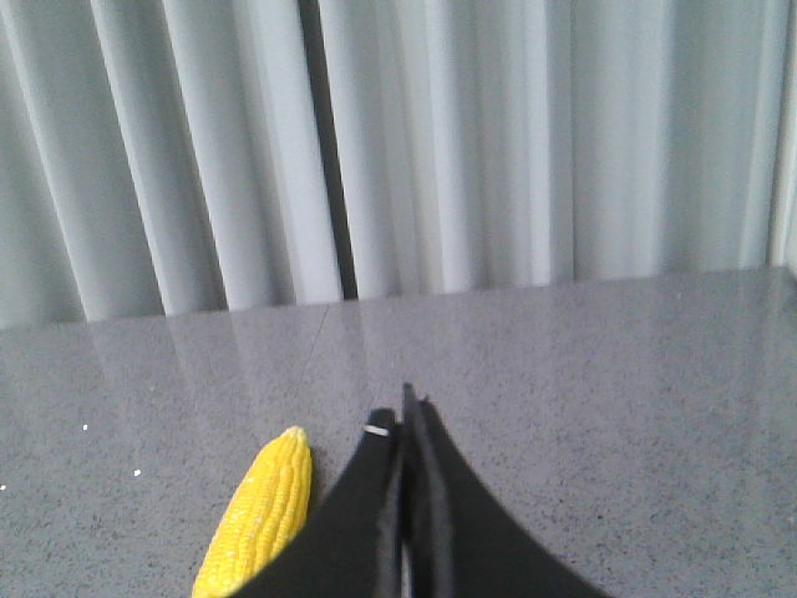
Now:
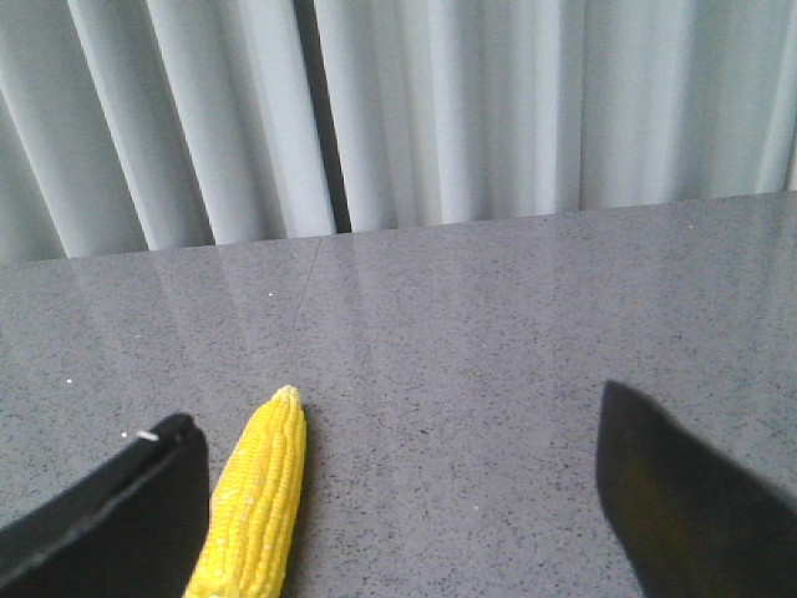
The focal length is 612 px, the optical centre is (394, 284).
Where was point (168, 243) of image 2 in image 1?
[184, 307]
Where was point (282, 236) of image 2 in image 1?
[291, 301]
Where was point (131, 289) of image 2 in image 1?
[147, 347]
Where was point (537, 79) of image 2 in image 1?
[530, 159]
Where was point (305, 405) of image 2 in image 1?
[311, 447]
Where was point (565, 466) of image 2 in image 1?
[560, 501]
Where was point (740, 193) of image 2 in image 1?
[724, 266]
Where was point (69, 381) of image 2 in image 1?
[84, 427]
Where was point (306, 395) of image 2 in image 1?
[313, 439]
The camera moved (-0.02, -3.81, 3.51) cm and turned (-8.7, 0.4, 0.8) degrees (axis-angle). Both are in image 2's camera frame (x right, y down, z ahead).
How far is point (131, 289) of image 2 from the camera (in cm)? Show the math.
Same point in image 1: (147, 347)
Lens distortion: small
With the camera's turn undone = (147, 347) rotated by (8.7, -0.4, -0.8) degrees = (143, 257)
Parallax in y = 257 - 289 = -32 px
Pixels from centre = 257 - 284 = -27 px
Depth = (focal length × move down - pixels from centre × move ahead) / parallax = (612 × (-3.81) - (-27) × 3.51) / (-32) = (-2331.72 - (-94.77)) / (-32) = -2236.95 / (-32) = 69.9 cm
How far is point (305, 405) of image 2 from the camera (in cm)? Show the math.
Same point in image 1: (311, 447)
Lens distortion: small
With the camera's turn undone = (311, 447) rotated by (8.7, -0.4, -0.8) degrees = (311, 352)
Parallax in y = 352 - 405 = -53 px
Pixels from centre = 352 - 284 = 68 px
Depth = (focal length × move down - pixels from centre × move ahead) / parallax = (612 × (-3.81) - 68 × 3.51) / (-53) = (-2331.72 - 238.68) / (-53) = -2570.4 / (-53) = 48.5 cm
